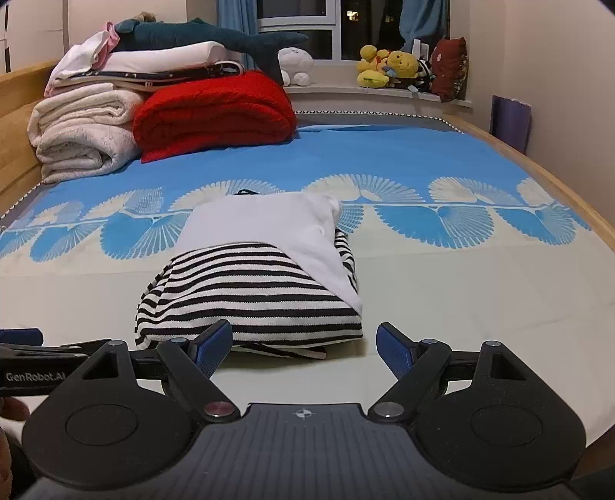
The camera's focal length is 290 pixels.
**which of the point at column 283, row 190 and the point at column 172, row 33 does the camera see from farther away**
the point at column 172, row 33

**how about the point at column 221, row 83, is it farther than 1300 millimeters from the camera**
no

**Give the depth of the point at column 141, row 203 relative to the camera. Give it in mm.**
approximately 637 millimeters

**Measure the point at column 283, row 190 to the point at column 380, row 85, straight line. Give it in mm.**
approximately 1035 millimeters

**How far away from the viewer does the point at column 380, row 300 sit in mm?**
approximately 373 millimeters

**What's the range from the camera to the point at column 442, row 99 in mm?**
approximately 1241 millimeters

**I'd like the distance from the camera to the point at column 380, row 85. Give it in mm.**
approximately 1237 millimeters

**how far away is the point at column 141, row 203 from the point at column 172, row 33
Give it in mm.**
approximately 788 millimeters

